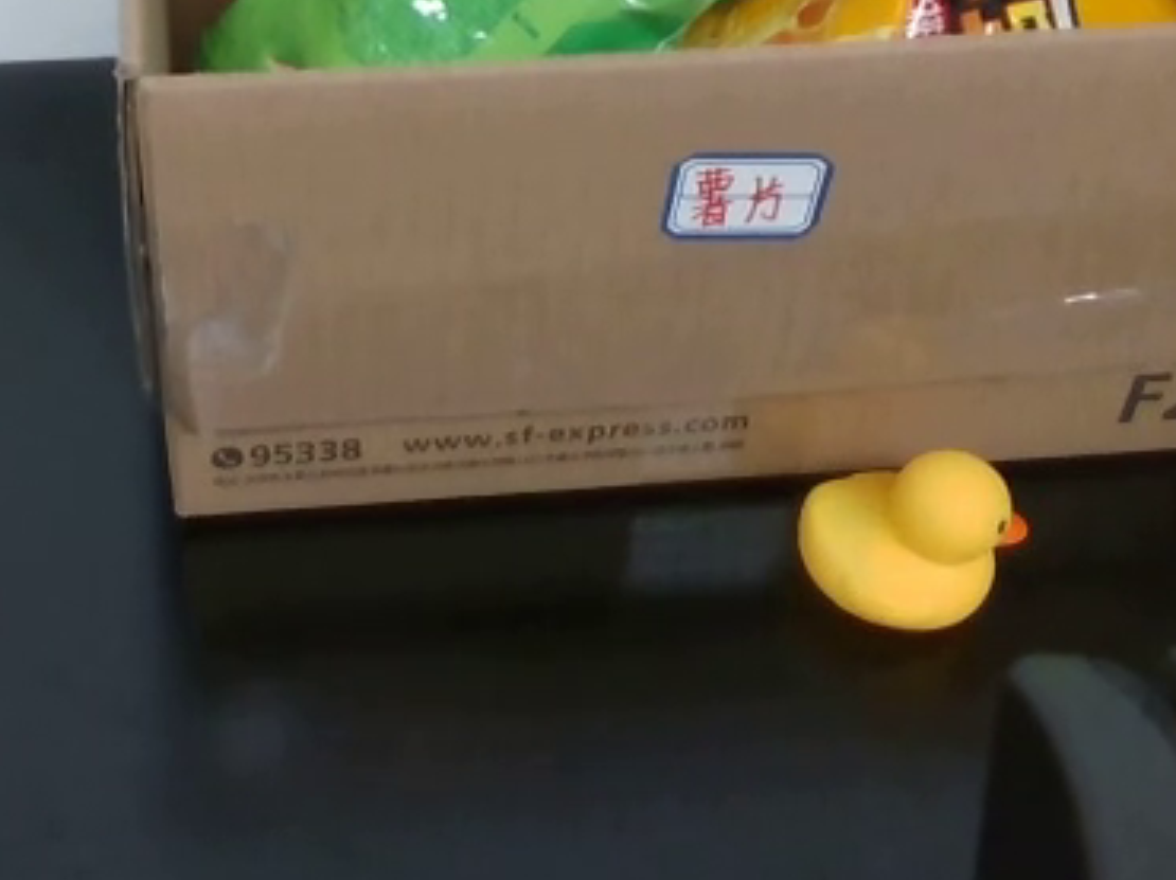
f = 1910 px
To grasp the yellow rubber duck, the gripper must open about 5.4 cm.
